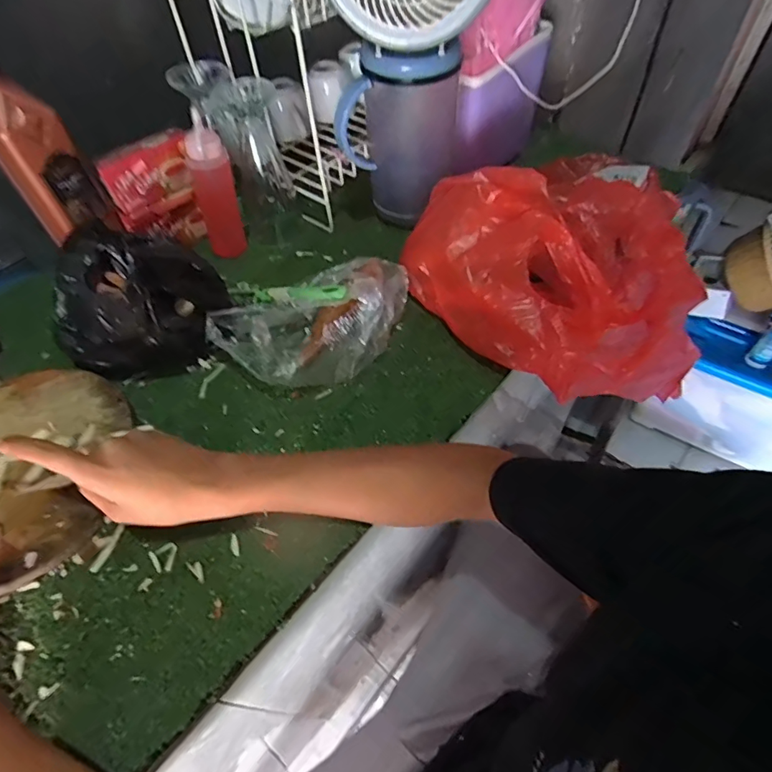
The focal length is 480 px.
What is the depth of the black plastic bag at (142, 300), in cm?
50.7
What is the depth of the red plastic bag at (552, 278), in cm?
52.2
